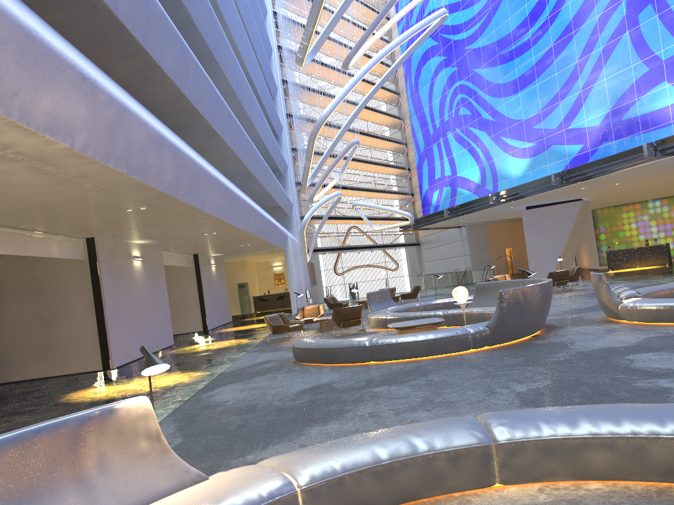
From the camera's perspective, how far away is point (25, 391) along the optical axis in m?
12.8

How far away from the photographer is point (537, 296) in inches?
415

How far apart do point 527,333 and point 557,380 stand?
12.1 feet

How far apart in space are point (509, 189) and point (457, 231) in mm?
19884

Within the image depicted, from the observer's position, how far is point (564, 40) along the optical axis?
25.4 metres

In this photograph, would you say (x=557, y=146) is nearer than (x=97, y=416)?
No

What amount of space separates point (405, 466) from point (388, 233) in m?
51.0

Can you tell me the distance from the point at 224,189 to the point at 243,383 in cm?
612

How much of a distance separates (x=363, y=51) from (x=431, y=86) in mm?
16880

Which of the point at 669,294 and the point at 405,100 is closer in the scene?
the point at 669,294

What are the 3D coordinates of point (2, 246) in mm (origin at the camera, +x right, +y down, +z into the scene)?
(-6511, -509, 11349)

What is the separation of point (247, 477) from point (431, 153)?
36.6m

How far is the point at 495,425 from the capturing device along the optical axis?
4057 millimetres

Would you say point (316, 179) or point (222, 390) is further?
point (316, 179)

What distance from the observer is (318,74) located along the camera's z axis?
5046 cm

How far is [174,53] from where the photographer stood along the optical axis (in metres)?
11.5

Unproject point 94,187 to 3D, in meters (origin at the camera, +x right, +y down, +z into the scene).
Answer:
(-3.76, -1.31, 9.04)

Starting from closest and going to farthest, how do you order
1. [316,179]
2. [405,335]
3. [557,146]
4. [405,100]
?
1. [405,335]
2. [557,146]
3. [316,179]
4. [405,100]

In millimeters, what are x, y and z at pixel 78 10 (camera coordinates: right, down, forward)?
(-4447, -4518, 10041)

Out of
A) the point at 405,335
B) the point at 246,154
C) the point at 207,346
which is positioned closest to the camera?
the point at 405,335

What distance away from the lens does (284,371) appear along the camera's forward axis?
34.8ft

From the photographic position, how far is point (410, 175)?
59.5 m

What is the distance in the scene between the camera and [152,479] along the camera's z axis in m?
3.55
